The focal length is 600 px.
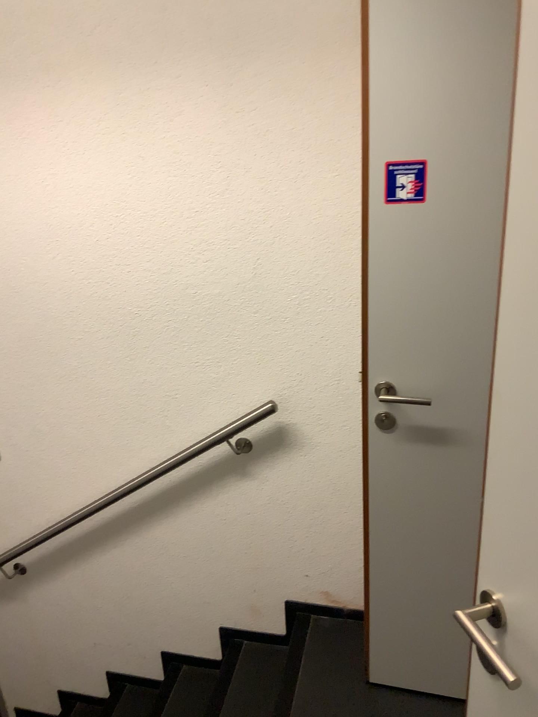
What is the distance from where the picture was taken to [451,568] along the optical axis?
1647 millimetres

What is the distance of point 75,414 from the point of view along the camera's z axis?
2.11 m

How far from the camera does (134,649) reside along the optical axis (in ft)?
8.07

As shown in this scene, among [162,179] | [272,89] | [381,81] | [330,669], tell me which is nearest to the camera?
[381,81]

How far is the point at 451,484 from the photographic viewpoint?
5.12 ft

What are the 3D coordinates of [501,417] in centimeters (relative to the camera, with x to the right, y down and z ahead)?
(29, 8, 73)

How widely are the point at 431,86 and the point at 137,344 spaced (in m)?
1.17

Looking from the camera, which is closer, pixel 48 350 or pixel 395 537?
pixel 395 537

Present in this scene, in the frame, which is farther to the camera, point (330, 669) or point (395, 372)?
point (330, 669)

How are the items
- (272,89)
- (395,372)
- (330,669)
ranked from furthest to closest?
(330,669) > (272,89) > (395,372)

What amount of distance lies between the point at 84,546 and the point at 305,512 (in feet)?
3.01

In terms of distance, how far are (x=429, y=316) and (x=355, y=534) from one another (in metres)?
0.84

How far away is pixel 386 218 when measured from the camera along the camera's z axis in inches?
53.9

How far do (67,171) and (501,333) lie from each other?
149 cm

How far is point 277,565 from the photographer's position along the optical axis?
2135 millimetres

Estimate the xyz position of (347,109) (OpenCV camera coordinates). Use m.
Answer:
(0.20, -0.62, 1.53)

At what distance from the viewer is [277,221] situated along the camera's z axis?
5.59 feet

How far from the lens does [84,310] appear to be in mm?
1949

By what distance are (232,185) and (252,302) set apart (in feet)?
1.15

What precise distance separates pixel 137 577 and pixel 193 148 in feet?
5.28

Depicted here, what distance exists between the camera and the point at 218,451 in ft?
6.59

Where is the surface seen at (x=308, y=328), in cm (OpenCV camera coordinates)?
(12, -7, 180)

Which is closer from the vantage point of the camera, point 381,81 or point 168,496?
point 381,81
